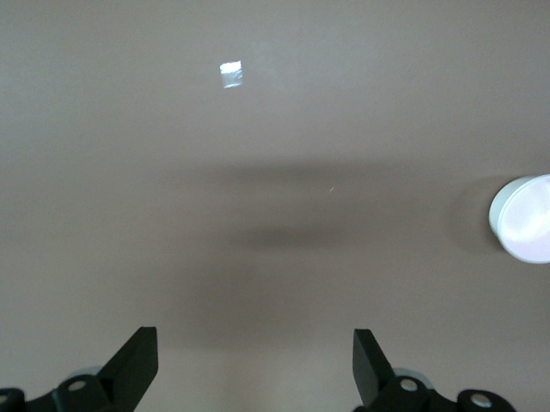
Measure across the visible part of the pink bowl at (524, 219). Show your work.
Actual span ≈ 11.1 cm
Edge pixels: (519, 178), (519, 259)
Apparent span = 259 - 178 = 81 px
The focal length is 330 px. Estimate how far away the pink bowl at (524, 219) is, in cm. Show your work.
Depth = focal length · actual span / apparent span = 330 · 11.1 / 81 = 45.2 cm
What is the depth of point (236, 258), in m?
0.522
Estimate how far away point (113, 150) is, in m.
0.480
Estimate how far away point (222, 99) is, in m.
0.452
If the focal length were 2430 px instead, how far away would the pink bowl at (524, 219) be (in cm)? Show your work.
Depth = focal length · actual span / apparent span = 2430 · 11.1 / 81 = 333.0 cm
